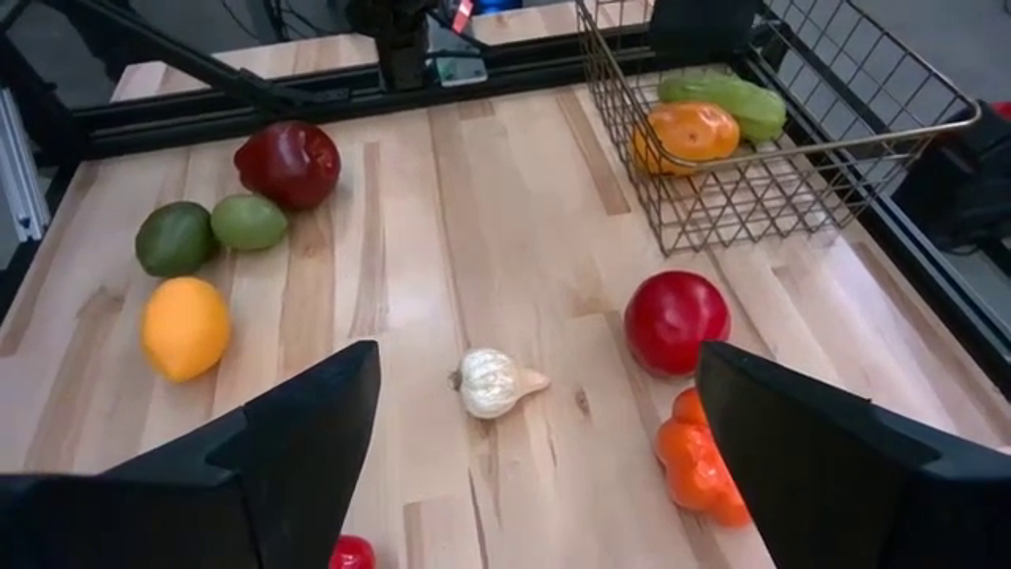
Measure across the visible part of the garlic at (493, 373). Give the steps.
Real size ≈ 4.4 cm
Endpoints: (477, 347), (514, 406)
Size in pixels = √((514 − 477)² + (406 − 347)²) = 70 px
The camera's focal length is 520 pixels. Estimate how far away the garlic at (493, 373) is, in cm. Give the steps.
Distance = focal length × real size / size in pixels = 520 × 4.4 / 70 = 32.7 cm
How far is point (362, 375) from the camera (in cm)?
9.3
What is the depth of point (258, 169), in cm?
43.2
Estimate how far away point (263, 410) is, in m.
0.073
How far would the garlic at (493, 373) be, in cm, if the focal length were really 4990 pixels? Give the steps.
Distance = focal length × real size / size in pixels = 4990 × 4.4 / 70 = 313.7 cm
